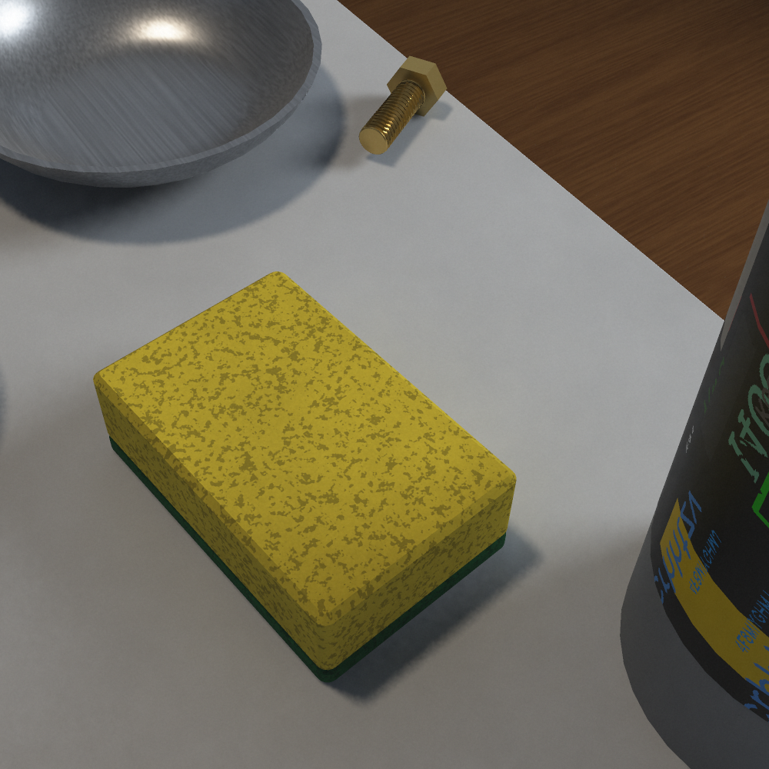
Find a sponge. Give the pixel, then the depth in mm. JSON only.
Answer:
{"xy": [306, 469], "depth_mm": 283}

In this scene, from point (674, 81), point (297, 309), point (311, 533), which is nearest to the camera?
point (311, 533)

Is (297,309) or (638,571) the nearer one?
(638,571)

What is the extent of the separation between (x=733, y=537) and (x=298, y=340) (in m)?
0.140

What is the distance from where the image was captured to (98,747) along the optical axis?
0.270 m

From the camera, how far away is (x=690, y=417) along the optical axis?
0.239 metres

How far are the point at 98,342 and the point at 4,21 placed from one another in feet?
0.514

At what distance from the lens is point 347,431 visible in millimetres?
291

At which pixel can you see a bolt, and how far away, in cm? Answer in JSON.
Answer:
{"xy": [403, 103], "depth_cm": 41.3}

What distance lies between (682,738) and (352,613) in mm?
83

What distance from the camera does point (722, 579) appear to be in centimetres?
22.2

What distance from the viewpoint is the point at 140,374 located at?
0.302 metres

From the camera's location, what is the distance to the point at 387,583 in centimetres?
26.6

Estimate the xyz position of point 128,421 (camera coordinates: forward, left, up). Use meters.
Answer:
(0.295, 0.068, -0.010)

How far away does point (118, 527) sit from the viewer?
1.015ft

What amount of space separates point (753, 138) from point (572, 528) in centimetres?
138.2

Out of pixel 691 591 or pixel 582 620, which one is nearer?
pixel 691 591

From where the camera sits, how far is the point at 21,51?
431mm

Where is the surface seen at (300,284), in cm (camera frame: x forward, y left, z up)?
(37.2, 2.8, 3.3)
